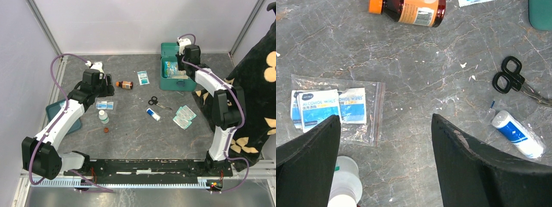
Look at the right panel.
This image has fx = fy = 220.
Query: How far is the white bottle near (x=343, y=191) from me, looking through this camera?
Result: Along the camera's viewing axis, the white bottle near (x=343, y=191) is 218 millimetres out.
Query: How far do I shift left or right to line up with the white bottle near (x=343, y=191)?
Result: The left/right displacement of the white bottle near (x=343, y=191) relative to the tool tip is 41 millimetres to the left.
